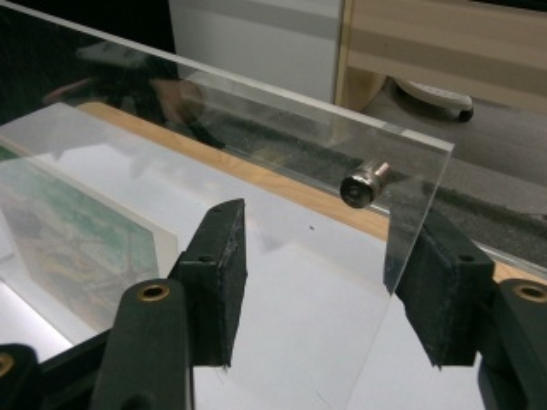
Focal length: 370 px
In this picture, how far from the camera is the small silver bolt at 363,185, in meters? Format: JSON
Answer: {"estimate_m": 0.076}
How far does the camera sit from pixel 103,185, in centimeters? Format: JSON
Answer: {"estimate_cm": 15.8}
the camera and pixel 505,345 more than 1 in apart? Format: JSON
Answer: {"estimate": true}
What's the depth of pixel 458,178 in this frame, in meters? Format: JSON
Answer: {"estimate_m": 1.355}
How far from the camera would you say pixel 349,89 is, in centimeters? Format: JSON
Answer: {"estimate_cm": 146.9}
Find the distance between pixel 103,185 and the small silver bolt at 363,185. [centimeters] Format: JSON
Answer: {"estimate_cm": 12.2}
